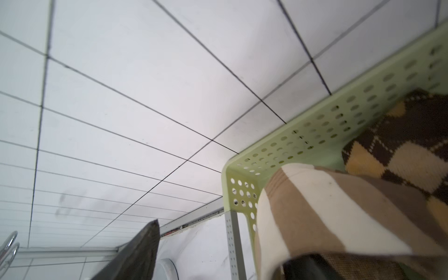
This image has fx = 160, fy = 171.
(1) Would a person carrying the green basket seen at (315, 126) over to the argyle brown sock seen at (399, 135) have to move it toward the right or the left side of the photo?
Solution: right
(2) With this view, which vertical direction should the gripper go to avoid bumping into the argyle brown sock seen at (399, 135)?
Solution: down
(3) would the gripper's fingertips end up beyond the argyle brown sock seen at (399, 135) after going 9 cm forward?
Solution: yes
(4) Which vertical direction in the frame moves the gripper toward the green basket seen at (315, 126)?
Solution: up
